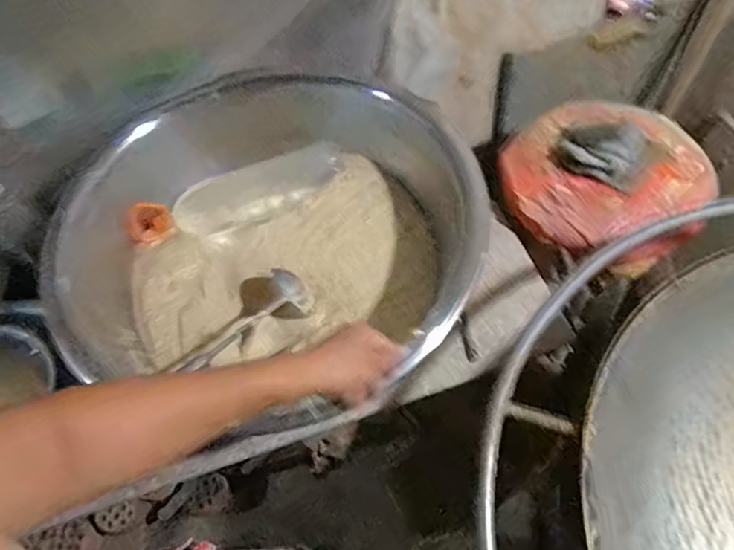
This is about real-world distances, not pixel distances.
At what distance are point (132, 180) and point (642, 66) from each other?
1.038m

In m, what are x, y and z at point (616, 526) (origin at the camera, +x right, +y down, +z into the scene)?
(0.220, 0.222, 0.476)

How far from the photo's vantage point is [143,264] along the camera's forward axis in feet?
2.833

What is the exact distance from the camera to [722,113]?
1.109m

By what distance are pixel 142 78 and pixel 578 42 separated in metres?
0.799

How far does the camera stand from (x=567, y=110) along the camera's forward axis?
36.17 inches

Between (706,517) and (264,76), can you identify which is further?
(264,76)

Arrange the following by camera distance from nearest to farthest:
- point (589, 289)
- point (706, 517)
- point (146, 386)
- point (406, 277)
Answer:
point (146, 386) → point (706, 517) → point (406, 277) → point (589, 289)

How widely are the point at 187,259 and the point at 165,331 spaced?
0.394ft

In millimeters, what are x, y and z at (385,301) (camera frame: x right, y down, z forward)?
(28, 39, 808)

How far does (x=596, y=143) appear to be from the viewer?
0.852 m

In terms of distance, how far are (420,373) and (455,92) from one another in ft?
1.929

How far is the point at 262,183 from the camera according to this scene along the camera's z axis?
3.101 feet

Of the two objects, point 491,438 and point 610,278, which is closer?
point 491,438

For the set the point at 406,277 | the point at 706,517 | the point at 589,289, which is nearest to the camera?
the point at 706,517

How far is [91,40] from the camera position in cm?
83.4

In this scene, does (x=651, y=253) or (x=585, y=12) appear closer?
(x=651, y=253)

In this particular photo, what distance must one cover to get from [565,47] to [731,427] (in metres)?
0.785

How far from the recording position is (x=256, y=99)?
887 mm

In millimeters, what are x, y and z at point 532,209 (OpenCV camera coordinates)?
(267, -105, 869)

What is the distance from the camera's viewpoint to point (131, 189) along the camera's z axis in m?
0.875

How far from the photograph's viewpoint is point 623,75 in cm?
115.1

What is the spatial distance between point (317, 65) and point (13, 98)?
1.552 feet
